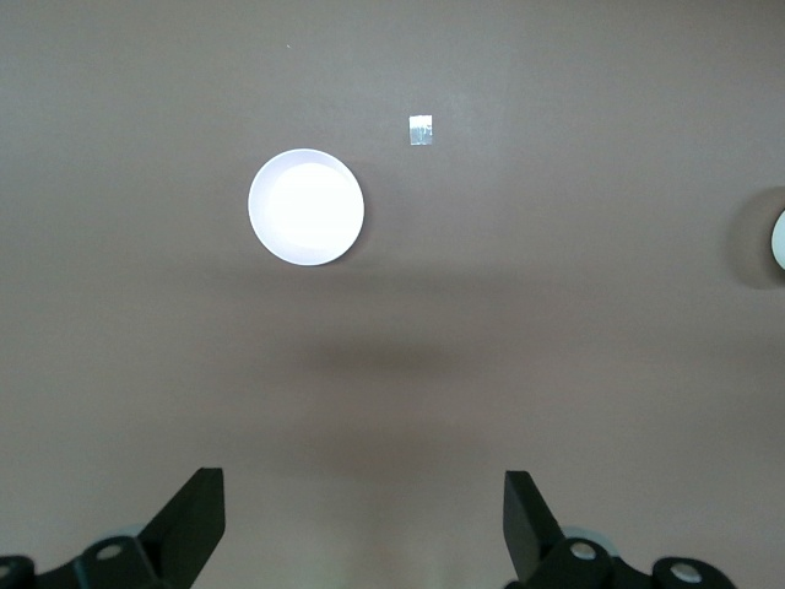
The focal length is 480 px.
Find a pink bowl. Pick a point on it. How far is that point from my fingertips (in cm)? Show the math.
Where the fingertips would meet: at (366, 479), depth ≈ 16.4 cm
Pink bowl: at (308, 206), depth ≈ 53.4 cm
Forward = object depth − fingertip depth = 53.4 − 16.4 = 37.0 cm
Right of the fingertips ≈ -8.8 cm
Down from the fingertips ≈ -16.7 cm
Distance = √(forward² + right² + down²) = √(37.0² + (-8.8)² + (-16.7)²) = 41.5 cm
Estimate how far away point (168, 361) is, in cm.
58.9
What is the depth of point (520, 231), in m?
0.544
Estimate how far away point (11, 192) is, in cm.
53.3
